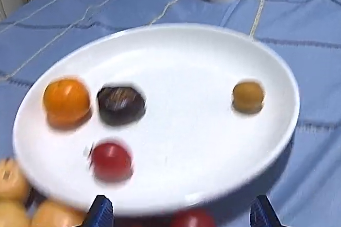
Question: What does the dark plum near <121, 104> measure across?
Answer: 4.2 cm

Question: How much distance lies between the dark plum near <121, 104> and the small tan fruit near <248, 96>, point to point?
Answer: 11.2 cm

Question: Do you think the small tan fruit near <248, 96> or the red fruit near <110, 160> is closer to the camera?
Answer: The red fruit

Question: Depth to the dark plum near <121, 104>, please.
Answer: 27.6 cm

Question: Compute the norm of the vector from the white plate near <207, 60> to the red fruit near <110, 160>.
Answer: 17.2 cm

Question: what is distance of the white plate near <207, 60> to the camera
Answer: 34.3 cm

